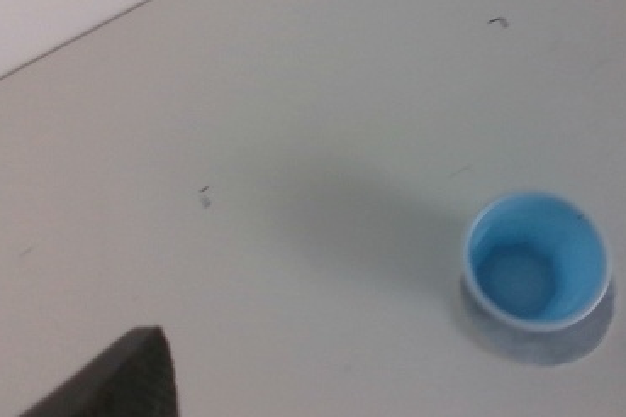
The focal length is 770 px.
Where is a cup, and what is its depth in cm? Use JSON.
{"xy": [536, 261], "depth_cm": 46.4}
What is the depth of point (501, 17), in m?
0.536
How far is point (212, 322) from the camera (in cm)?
44.9
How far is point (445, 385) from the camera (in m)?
0.436
